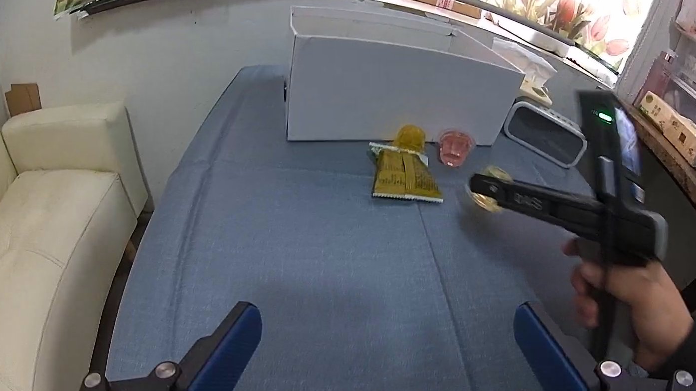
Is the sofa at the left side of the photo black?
No, the sofa is a cream colour.
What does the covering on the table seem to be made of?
Woven fabric
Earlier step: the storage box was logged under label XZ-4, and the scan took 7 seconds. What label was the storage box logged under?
The storage box was logged under label XZ-4.
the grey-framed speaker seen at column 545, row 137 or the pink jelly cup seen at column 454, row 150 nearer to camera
pink jelly cup
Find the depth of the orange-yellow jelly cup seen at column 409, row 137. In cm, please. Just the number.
34.0
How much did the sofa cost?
The photo can't tell us what the sofa cost.
